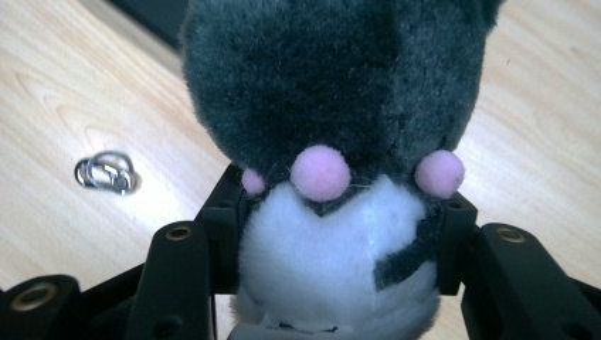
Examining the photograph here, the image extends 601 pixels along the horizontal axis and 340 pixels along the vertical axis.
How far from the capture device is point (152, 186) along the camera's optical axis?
245 mm

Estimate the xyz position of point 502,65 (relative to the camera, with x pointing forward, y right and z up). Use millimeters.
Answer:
(251, 166, 85)

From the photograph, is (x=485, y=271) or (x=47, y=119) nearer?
(x=485, y=271)

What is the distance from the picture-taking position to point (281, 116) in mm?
63

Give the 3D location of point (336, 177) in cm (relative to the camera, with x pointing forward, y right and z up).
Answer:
(6.3, 0.7, -0.2)

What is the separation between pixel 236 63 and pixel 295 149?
0.070 ft

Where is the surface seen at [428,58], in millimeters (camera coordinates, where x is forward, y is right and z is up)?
(60, 25, 22)

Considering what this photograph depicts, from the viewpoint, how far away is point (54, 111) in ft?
0.826

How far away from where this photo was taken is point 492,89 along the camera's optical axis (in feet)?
0.817

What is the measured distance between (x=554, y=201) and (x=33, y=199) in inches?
16.35

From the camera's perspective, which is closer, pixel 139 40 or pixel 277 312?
pixel 277 312

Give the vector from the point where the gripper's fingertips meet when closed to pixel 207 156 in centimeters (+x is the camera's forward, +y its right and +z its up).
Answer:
(13.4, -8.3, 1.7)

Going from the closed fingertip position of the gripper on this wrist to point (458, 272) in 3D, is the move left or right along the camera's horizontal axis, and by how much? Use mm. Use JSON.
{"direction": "right", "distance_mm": 32}

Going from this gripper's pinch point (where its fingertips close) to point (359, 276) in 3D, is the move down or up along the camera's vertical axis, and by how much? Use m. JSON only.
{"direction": "down", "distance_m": 0.017}

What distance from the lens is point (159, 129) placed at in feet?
0.817

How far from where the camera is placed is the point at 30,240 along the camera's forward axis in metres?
0.243

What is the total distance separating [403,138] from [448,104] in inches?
0.47

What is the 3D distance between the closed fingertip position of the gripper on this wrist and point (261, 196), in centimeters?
4.2

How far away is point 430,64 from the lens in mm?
61

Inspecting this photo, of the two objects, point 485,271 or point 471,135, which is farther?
point 471,135

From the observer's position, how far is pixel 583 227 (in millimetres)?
239

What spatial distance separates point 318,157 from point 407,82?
0.91 inches

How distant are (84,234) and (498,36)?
372 mm

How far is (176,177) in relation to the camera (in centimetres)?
24.5

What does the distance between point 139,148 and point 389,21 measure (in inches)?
9.49
